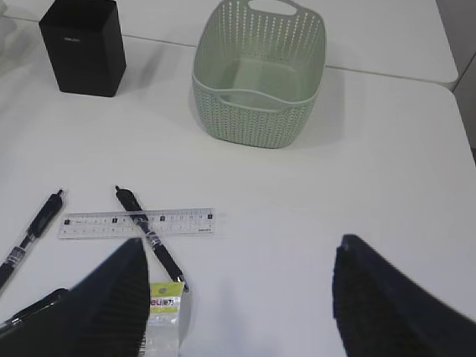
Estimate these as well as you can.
Operator: Does the ruler lie on the left-hand or right-hand side of the gripper?
Robot: Left
Operator: Can you tell how far the ruler is from the camera?
Robot: 44.2 centimetres
